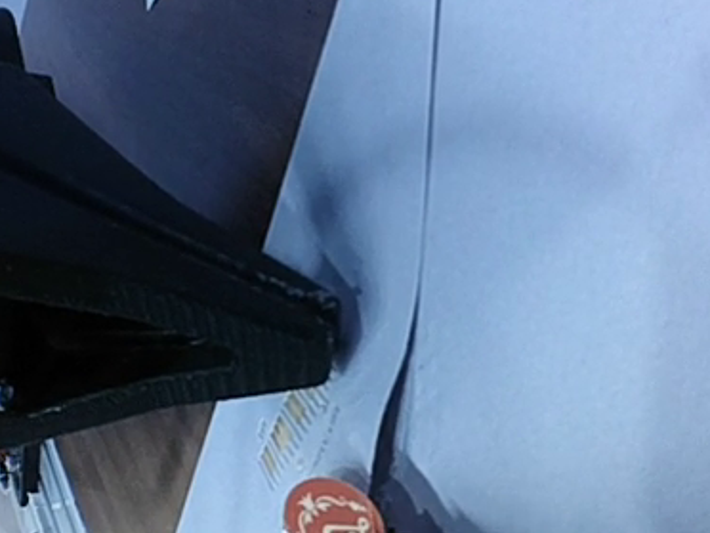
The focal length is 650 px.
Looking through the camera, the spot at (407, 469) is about 10 cm away.
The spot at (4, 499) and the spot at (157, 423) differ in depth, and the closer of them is the spot at (157, 423).
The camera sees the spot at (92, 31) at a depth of 25 cm.
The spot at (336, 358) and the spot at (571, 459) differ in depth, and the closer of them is the spot at (571, 459).
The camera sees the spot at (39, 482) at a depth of 32 cm.
